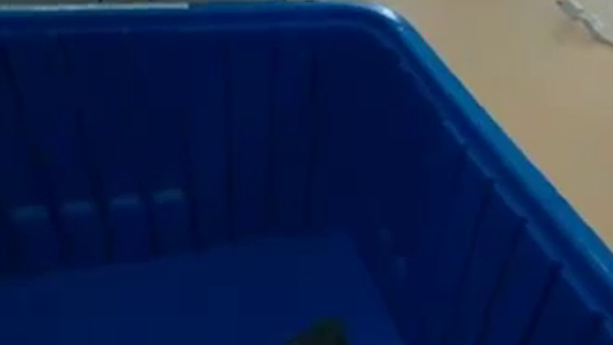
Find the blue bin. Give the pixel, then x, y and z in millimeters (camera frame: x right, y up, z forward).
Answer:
(194, 105), at (-77, 46, 467)

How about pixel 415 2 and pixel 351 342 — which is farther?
pixel 415 2

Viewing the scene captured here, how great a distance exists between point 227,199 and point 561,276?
31.9 cm

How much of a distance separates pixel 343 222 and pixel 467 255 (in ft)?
0.73

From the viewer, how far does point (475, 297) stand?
331 millimetres

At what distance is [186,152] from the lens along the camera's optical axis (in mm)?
486

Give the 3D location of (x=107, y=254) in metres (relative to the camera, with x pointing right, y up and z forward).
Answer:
(-0.154, -0.066, 0.517)

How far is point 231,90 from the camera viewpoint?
1.530 ft

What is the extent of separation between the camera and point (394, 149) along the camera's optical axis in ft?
1.43

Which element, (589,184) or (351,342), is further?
(589,184)

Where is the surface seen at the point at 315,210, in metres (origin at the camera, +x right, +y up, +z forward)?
(0.010, -0.034, 0.548)

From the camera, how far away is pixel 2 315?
479 mm

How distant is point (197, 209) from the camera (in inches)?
20.33

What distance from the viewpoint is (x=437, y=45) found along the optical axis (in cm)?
93.8

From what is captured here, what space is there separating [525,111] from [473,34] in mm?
256

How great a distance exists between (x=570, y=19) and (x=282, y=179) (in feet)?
2.66

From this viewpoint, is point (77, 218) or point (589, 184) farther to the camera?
point (589, 184)

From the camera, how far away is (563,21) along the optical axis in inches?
42.25
